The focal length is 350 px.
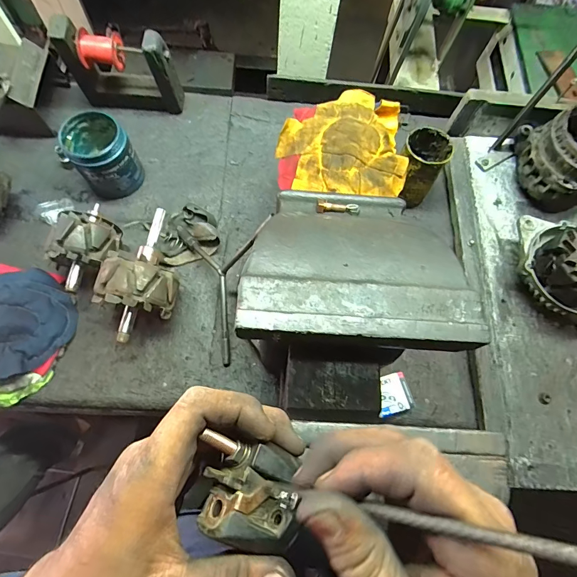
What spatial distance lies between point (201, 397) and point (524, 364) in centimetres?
52.8

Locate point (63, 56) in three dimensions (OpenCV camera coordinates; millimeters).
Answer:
(-360, -371, 562)

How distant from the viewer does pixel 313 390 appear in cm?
36.5

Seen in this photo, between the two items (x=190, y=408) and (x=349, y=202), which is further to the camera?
(x=349, y=202)

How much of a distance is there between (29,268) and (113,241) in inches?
6.18

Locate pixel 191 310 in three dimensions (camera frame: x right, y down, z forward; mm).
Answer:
(-149, 33, 542)

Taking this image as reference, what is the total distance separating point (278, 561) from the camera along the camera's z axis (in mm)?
176

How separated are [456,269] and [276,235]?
6.28 inches

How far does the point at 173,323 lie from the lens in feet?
1.758

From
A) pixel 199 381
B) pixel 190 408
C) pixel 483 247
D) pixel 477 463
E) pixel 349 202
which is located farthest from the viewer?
pixel 483 247

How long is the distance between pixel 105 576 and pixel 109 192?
0.553m

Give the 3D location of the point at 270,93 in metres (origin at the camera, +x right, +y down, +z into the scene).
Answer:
(-0.034, -0.375, 0.679)

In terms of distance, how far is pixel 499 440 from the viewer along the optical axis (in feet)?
0.811

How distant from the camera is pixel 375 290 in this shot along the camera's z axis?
0.284 metres

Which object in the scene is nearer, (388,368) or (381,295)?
(381,295)

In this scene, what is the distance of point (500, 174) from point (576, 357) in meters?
0.330

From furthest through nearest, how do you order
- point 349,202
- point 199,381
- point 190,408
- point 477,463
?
point 199,381, point 349,202, point 477,463, point 190,408

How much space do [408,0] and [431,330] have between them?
79.0 cm

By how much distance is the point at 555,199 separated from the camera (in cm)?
57.7

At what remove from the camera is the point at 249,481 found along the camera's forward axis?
7.12 inches

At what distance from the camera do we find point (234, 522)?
0.557 feet

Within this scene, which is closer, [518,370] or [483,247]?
[518,370]

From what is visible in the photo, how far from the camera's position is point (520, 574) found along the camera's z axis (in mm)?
120
